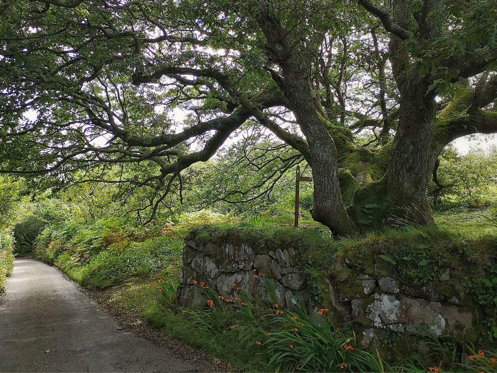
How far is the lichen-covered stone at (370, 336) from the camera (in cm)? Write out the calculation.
Endpoints: (370, 328), (370, 348)
Real size ≈ 26.3 cm
Size in pixels = 348 - 328 = 20 px
Focal length ≈ 300 px
Depth = focal length * real size / size in pixels = 300 * 26.3 / 20 = 394.5 cm
